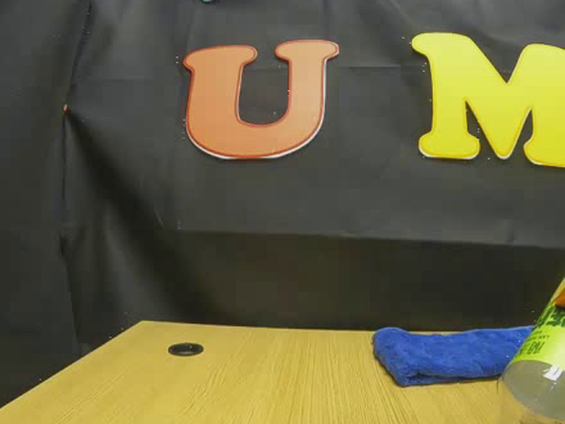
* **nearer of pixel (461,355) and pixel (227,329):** pixel (461,355)
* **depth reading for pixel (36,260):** 27.4 in
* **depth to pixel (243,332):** 25.3 in
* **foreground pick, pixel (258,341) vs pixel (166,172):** pixel (258,341)
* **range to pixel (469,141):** 26.4 in
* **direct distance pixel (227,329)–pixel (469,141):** 22.2 in
